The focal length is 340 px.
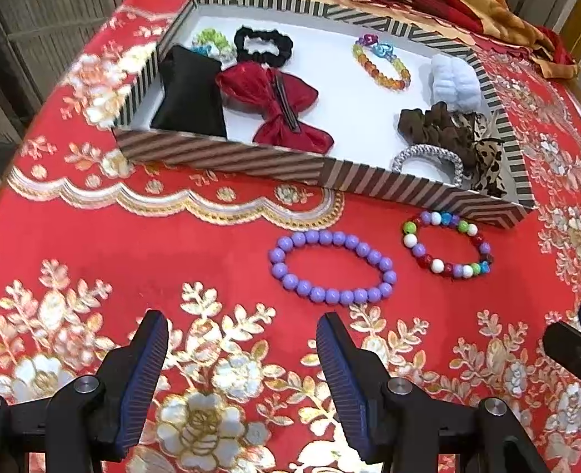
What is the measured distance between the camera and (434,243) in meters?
0.240

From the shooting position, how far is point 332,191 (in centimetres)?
24.6

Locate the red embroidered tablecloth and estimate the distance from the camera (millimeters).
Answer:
(189, 242), 214 millimeters

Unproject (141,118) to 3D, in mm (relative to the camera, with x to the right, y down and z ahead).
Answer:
(-115, -94, 242)

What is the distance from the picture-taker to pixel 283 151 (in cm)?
20.8

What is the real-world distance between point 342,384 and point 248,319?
0.113m

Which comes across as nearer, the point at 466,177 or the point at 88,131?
the point at 88,131

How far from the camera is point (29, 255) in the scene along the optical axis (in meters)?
0.188

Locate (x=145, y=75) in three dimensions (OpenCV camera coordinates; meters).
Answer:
(-0.112, -0.130, 0.236)

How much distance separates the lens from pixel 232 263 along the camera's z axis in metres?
0.212

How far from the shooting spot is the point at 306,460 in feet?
0.548

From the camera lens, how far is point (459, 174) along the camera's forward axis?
249 mm

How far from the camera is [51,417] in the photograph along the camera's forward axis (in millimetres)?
56

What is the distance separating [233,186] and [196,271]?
0.068m

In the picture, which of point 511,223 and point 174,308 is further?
point 511,223

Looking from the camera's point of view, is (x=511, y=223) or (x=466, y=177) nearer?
(x=511, y=223)

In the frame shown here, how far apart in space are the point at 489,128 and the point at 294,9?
0.239 m

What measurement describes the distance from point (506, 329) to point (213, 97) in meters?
0.283

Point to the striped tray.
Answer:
[223, 155]
